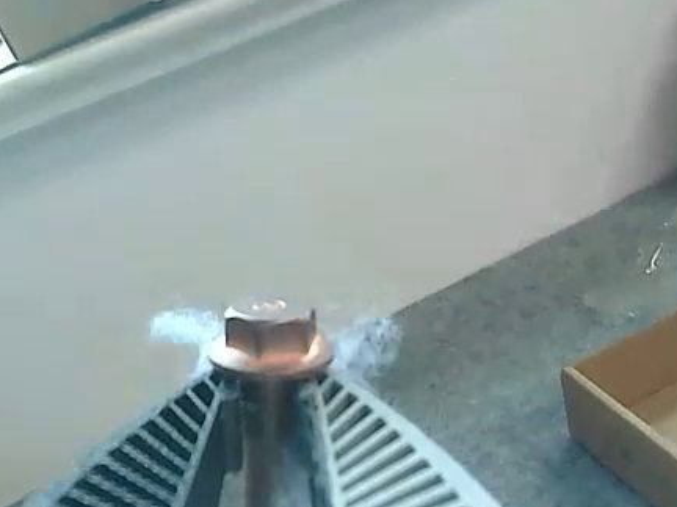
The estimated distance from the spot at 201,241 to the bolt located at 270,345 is 37.4 cm.
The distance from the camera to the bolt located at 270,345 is 11.3 cm.
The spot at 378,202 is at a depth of 52.7 cm.
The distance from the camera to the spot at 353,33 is 47.5 cm.
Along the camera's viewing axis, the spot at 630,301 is 50.8 cm out.
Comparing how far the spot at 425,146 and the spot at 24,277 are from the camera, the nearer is the spot at 24,277.
